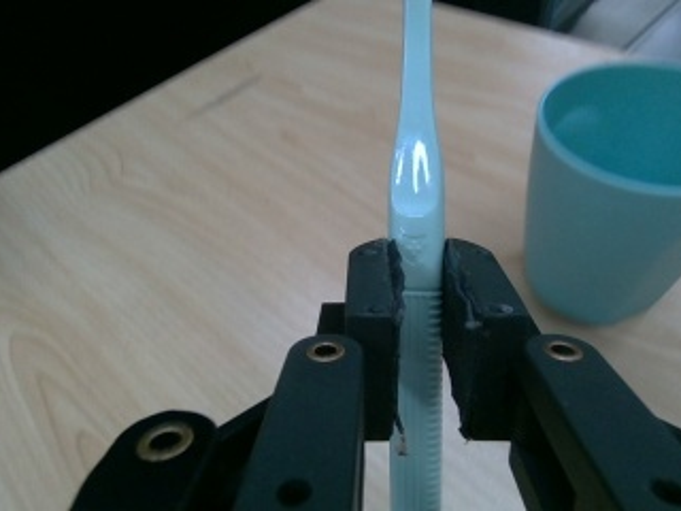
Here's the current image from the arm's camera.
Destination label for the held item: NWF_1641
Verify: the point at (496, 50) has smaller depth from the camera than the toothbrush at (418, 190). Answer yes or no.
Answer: no
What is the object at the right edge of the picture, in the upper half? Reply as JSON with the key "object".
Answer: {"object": "cup"}
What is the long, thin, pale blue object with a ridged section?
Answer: A toothbrush
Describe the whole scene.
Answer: A black gripper holds a pale blue toothbrush upright between its two jaws. Behind it is a light wood-grain surface with a teal cup standing on it. The area beyond the surface at the upper left is very dark.
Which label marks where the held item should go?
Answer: The held item should go to the place labelled NWF_1641.
